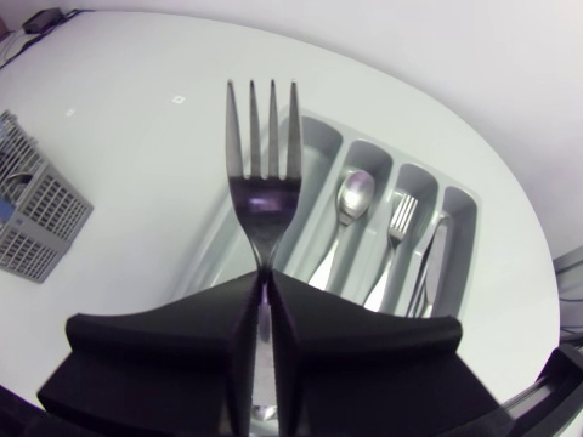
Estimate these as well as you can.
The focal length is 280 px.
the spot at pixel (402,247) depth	32.0 cm
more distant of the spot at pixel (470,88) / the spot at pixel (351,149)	The spot at pixel (470,88)
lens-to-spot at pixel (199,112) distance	38.2 cm
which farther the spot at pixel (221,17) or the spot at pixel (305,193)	The spot at pixel (221,17)
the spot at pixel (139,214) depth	31.2 cm
